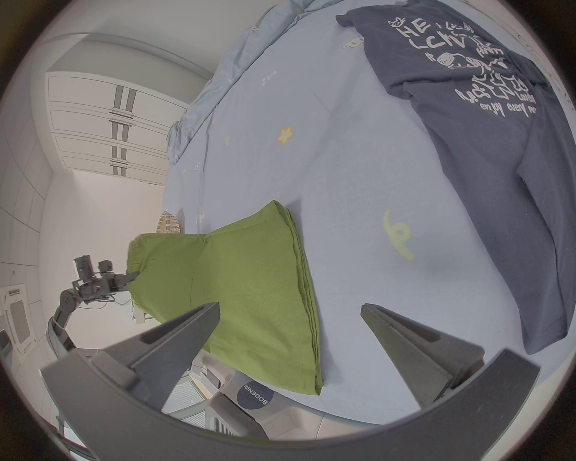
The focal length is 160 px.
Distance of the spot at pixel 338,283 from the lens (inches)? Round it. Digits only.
7
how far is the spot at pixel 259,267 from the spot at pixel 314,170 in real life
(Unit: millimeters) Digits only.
160
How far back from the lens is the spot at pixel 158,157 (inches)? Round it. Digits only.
54
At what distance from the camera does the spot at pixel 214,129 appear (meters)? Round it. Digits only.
0.46
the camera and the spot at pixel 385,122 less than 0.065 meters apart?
no
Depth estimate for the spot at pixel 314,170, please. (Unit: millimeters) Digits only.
199
